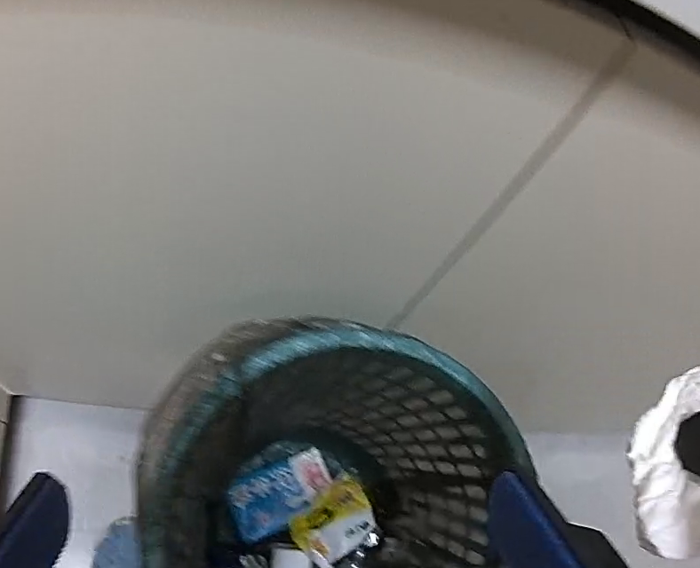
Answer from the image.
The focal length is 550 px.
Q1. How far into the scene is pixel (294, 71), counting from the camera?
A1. Approx. 20.8 cm.

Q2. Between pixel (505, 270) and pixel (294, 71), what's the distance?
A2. Approx. 21.1 cm.

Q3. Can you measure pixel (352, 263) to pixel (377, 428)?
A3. Approx. 20.6 cm.

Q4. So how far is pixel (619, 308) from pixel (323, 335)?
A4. Approx. 24.3 cm.

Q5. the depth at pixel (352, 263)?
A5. Approx. 35.0 cm.

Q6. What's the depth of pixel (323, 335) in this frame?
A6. Approx. 36.9 cm.

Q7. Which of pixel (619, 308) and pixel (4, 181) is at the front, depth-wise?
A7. Pixel (4, 181).

